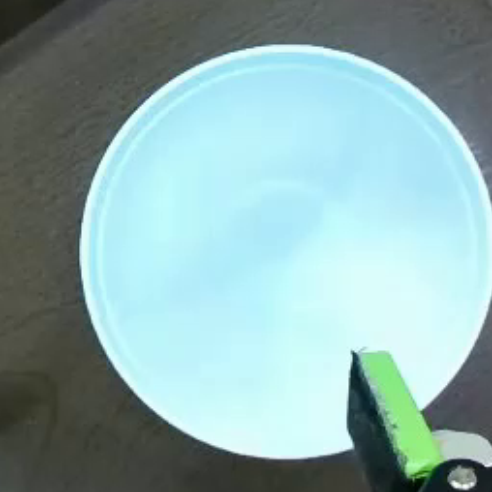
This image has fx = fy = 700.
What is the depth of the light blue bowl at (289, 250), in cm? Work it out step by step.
True span ≈ 11.7 cm
Opposite edges: (103, 350), (470, 149)
Span in pixels = √((470 - 103)² + (350 - 149)²) = 418 px
Distance from the camera = focal length · true span / span in pixels = 700 · 11.7 / 418 = 19.6 cm
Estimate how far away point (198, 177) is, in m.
0.20
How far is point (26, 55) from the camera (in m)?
0.26
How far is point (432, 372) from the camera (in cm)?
18.0
